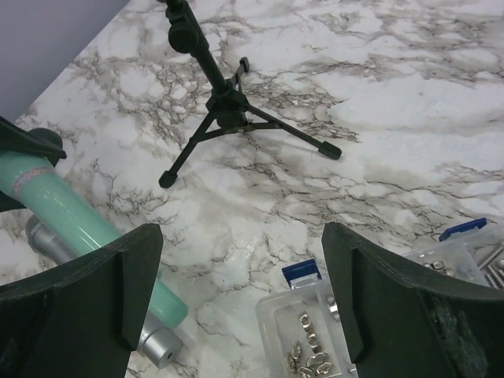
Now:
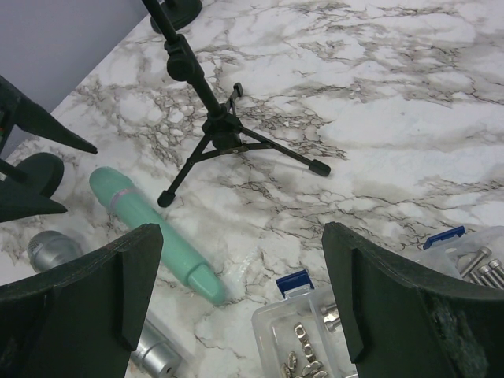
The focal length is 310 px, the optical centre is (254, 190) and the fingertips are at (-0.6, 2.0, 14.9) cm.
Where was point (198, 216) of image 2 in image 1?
[201, 198]
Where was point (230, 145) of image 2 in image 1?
[235, 124]
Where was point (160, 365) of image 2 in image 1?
[161, 351]
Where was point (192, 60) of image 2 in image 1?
[196, 29]
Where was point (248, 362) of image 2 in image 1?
[251, 350]
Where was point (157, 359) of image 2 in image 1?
[158, 345]
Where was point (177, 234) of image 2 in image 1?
[179, 216]
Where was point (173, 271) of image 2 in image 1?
[175, 254]
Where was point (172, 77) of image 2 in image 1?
[175, 49]
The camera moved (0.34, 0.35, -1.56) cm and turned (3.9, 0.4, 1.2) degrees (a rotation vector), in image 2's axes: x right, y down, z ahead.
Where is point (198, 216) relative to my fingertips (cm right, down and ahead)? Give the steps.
Match in image 1: (201, 198)
Lens distortion: small
Without the rotation = (201, 198) rotated by (-3.9, -0.4, -1.2) degrees = (199, 220)
Parallax in y = 220 - 216 = 4 px, too small to triangulate
Estimated depth ≈ 35.2 cm
Right of the camera = (x - centre x) · depth / focal length = (198 - 254) · 35.2 / 310 = -6.4 cm
Down from the camera = (y - centre y) · depth / focal length = (216 - 190) · 35.2 / 310 = 3.0 cm
From the fingertips = (right, down, depth) - fingertips = (-6.4, 3.0, 35.2) - (-0.6, 2.0, 14.9) = (-5.8, 1.0, 20.3) cm
Between the fingers? no
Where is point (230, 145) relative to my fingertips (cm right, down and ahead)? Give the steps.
Match in image 1: (235, 124)
Lens distortion: small
Without the rotation = (235, 124) rotated by (-3.9, -0.4, -1.2) degrees = (232, 146)
Parallax in x = 232 - 230 = 2 px, too small to triangulate
Estimated depth ≈ 33.0 cm
Right of the camera = (x - centre x) · depth / focal length = (230 - 254) · 33.0 / 310 = -2.6 cm
Down from the camera = (y - centre y) · depth / focal length = (145 - 190) · 33.0 / 310 = -4.8 cm
From the fingertips = (right, down, depth) - fingertips = (-2.6, -4.8, 33.0) - (-0.6, 2.0, 14.9) = (-2.0, -6.8, 18.1) cm
Between the fingers? no
